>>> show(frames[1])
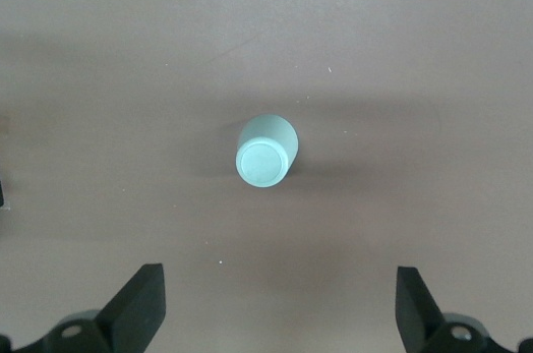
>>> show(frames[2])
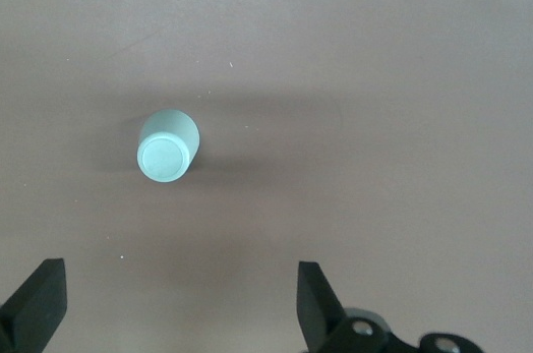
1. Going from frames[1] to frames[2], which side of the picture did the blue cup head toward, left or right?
left
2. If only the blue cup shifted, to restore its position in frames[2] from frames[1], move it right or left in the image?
left
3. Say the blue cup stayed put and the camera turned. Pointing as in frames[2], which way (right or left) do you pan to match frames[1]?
left
